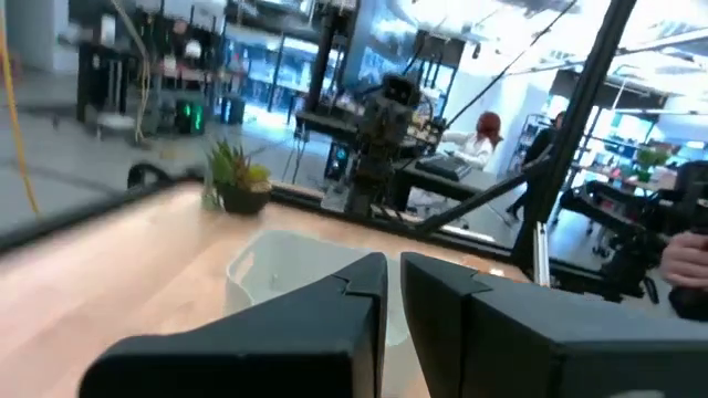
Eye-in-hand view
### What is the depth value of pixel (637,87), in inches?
Roughly 159.6 inches

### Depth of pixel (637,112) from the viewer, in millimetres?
Roughly 4033 millimetres

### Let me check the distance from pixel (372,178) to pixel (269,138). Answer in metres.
Roughly 3.934 metres

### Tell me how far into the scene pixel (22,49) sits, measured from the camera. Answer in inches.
Roughly 165.7 inches

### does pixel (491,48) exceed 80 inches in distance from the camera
Yep

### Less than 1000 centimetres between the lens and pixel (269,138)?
Yep

